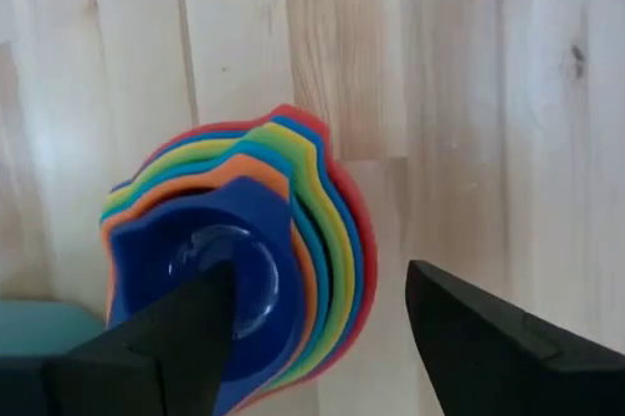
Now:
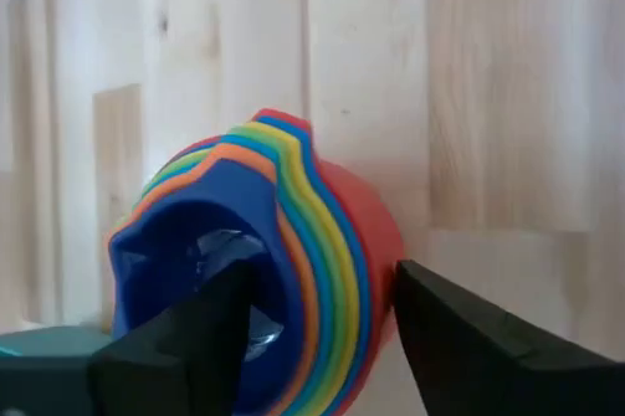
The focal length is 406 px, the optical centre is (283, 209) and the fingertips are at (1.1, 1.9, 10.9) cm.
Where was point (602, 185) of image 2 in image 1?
[415, 124]
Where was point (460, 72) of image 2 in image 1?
[314, 36]
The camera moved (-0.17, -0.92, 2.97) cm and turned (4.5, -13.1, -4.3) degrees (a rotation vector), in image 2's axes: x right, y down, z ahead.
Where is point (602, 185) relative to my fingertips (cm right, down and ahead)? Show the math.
In image 1: (415, 124)
Lens distortion: small
Without the rotation = (415, 124) rotated by (-4.5, 13.1, 4.3) degrees = (531, 164)
Parallax in x = 531 - 602 = -71 px
Pixels from centre = 531 - 283 = 248 px
Depth = (focal length · move right - pixels from centre · move ahead) / parallax = (406 · (-0.17) - 248 · 2.97) / (-71) = (-69.02 - 736.56) / (-71) = -805.58 / (-71) = 11.3 cm
Right of the camera = (x - centre x) · depth / focal length = (602 - 283) · 11.3 / 406 = 8.9 cm
Down from the camera = (y - centre y) · depth / focal length = (185 - 209) · 11.3 / 406 = -0.7 cm
Offset = (right, down, depth) - fingertips = (8.9, -0.7, 11.3) - (1.1, 1.9, 10.9) = (7.8, -2.6, 0.4) cm
Between the fingers? no
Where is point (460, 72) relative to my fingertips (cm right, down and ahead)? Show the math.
In image 1: (314, 36)
Lens distortion: small
Without the rotation = (314, 36) rotated by (-4.5, 13.1, 4.3) degrees = (420, 72)
Parallax in x = 420 - 460 = -40 px
Pixels from centre = 420 - 283 = 137 px
Depth = (focal length · move right - pixels from centre · move ahead) / parallax = (406 · (-0.17) - 137 · 2.97) / (-40) = (-69.02 - 406.89) / (-40) = -475.91 / (-40) = 11.9 cm
Right of the camera = (x - centre x) · depth / focal length = (460 - 283) · 11.9 / 406 = 5.2 cm
Down from the camera = (y - centre y) · depth / focal length = (72 - 209) · 11.9 / 406 = -4.0 cm
Offset = (right, down, depth) - fingertips = (5.2, -4.0, 11.9) - (1.1, 1.9, 10.9) = (4.1, -5.9, 1.0) cm
Between the fingers? no
